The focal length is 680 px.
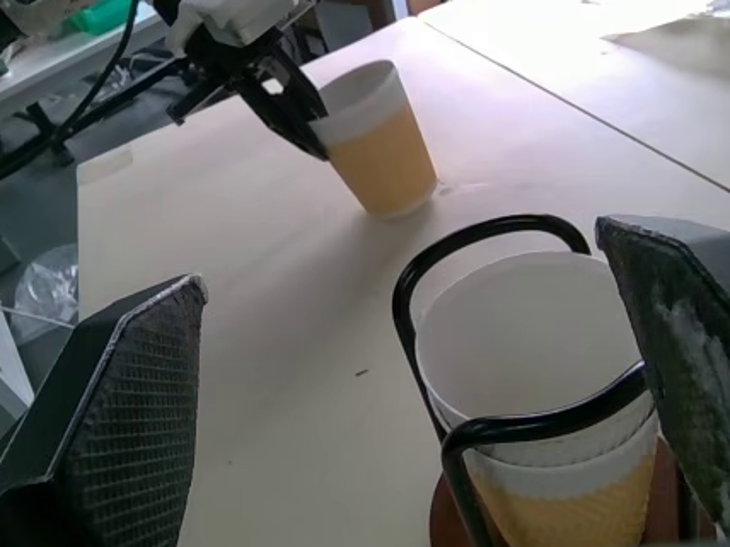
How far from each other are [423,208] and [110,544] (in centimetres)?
38.1

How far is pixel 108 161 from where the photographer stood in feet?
2.10

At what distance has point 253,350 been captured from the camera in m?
0.37

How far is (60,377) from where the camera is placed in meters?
0.07

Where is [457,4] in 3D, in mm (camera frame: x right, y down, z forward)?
(99, -287, 703)

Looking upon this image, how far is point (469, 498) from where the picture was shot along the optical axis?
0.618ft

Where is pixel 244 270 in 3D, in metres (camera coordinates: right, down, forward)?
(-0.077, -0.003, 0.427)

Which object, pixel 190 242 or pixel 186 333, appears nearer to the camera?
pixel 186 333

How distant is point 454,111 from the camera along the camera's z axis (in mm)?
524

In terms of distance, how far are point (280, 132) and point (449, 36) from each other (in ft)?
0.98

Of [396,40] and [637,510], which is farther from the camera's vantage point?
[396,40]

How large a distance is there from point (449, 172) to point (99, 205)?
1.016 ft

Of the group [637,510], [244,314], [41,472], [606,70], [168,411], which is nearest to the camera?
[41,472]

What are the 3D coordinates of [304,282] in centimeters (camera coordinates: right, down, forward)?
(-3.6, 0.5, 40.4)

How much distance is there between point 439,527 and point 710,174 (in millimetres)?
267

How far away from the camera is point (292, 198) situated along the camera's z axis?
481mm

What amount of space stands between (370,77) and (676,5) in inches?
10.87

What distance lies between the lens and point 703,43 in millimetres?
513

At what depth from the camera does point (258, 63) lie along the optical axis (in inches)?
15.07

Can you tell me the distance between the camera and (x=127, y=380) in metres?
0.07

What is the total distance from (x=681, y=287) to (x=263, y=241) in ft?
1.26

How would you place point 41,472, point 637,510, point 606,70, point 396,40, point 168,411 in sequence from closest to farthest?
point 41,472
point 168,411
point 637,510
point 606,70
point 396,40

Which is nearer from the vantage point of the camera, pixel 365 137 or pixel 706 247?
pixel 706 247
